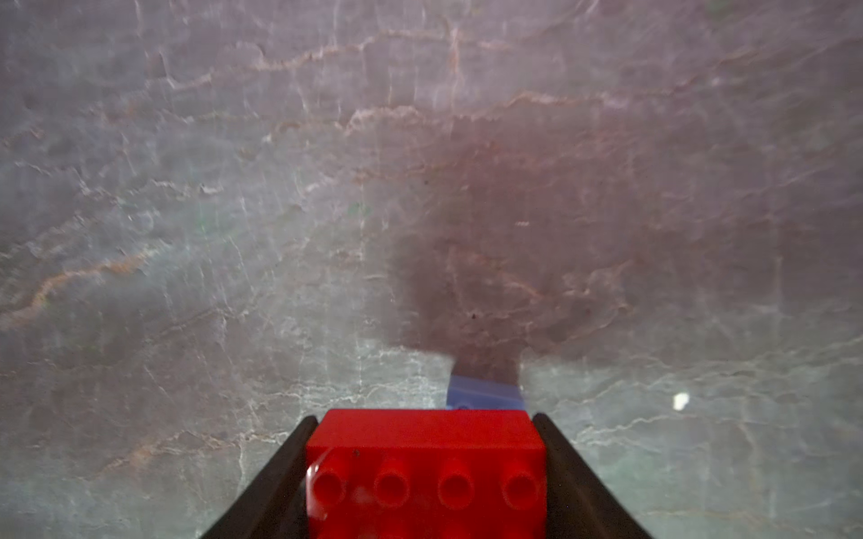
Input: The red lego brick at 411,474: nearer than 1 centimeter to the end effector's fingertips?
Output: No.
